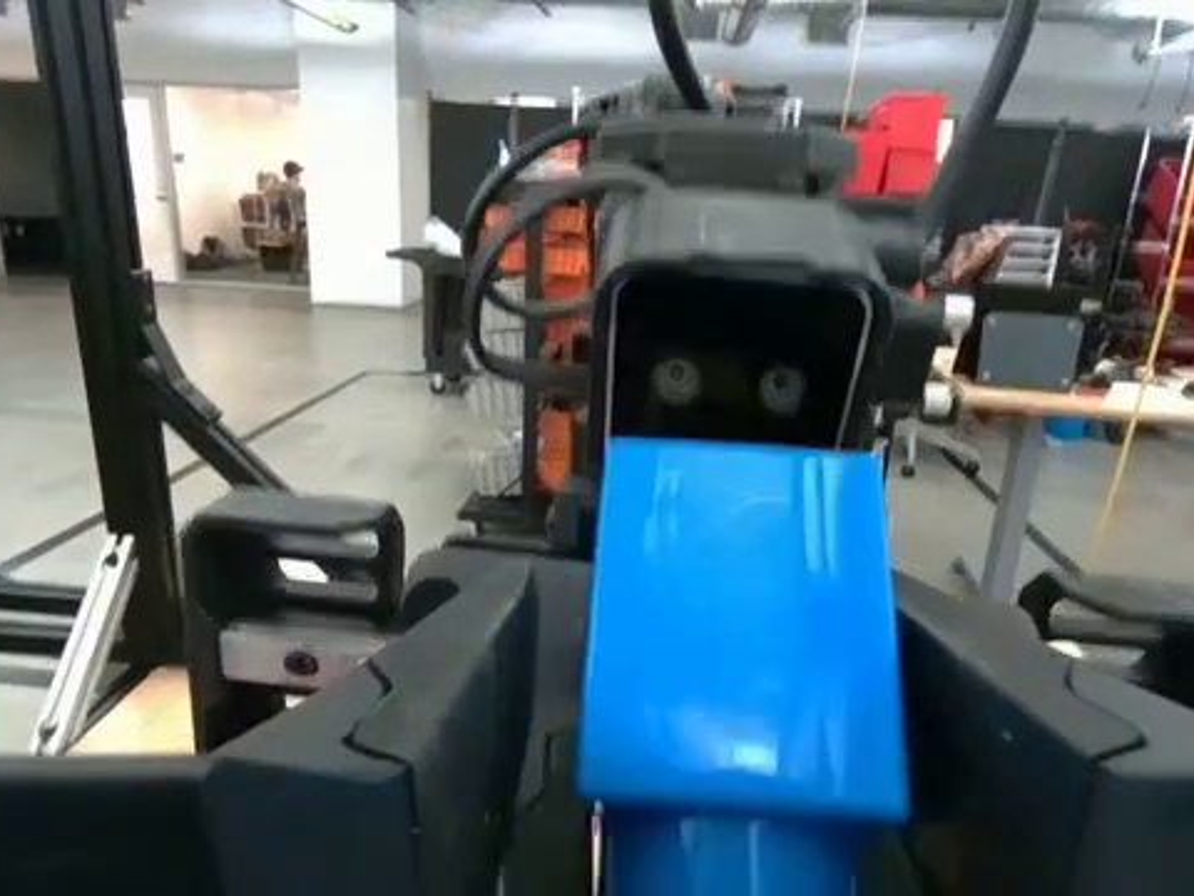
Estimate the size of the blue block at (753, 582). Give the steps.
Physical size ≈ 4.0 cm
Endpoints: (741, 814), (761, 446)
Apparent size = √((761 - 741)² + (814 - 446)²) = 369 px
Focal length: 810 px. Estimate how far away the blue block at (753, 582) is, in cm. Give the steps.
Distance = focal length · physical size / apparent size = 810 · 4.0 / 369 = 8.8 cm
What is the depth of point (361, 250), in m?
5.179
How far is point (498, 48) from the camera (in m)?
4.701
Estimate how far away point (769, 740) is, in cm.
7.9
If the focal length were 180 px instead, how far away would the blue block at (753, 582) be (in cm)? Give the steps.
Distance = focal length · physical size / apparent size = 180 · 4.0 / 369 = 2.0 cm
